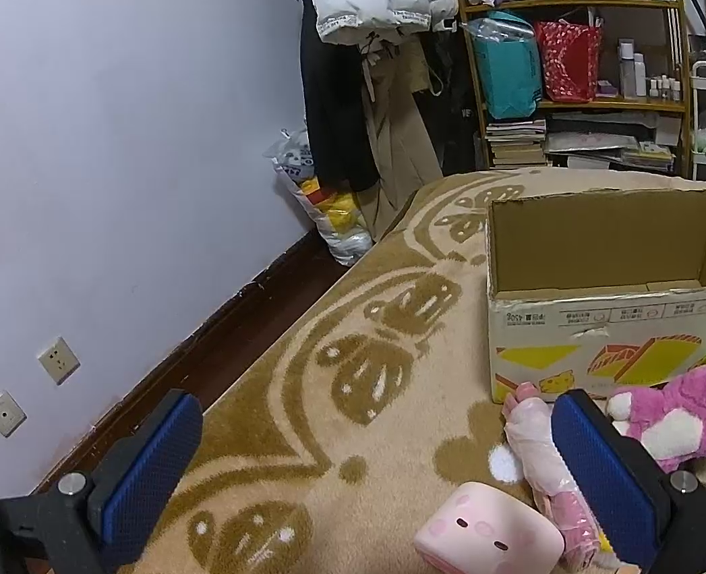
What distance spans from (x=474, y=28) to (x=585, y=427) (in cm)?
123.1

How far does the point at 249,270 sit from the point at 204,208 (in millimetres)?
266

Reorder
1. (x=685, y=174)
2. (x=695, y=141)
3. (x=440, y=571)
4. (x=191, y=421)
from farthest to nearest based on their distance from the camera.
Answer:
(x=685, y=174)
(x=695, y=141)
(x=440, y=571)
(x=191, y=421)

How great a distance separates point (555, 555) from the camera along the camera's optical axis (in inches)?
6.58

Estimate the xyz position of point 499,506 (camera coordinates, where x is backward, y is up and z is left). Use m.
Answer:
(-0.192, -0.119, -0.077)

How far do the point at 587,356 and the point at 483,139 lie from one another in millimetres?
1125

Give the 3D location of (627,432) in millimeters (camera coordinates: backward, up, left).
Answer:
(-212, -95, -173)

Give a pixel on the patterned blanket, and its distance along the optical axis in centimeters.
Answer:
(316, 373), 40.2 centimeters

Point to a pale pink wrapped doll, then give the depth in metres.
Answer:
(539, 450), 0.224 metres

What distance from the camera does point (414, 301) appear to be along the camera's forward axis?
448 mm

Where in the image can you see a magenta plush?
(680, 420)

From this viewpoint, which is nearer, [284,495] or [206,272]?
[284,495]

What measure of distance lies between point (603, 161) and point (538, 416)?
1.186m

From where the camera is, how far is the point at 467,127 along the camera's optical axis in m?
1.269

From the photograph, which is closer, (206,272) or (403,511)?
(403,511)

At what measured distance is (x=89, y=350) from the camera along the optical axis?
2.931 feet

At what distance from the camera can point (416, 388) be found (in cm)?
34.6

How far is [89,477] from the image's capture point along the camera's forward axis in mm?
65

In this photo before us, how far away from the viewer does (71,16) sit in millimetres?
676

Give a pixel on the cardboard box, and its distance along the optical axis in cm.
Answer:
(620, 332), 23.6 cm

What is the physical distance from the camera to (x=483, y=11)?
3.255ft

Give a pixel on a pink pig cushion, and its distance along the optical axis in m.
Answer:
[488, 548], 0.174 m
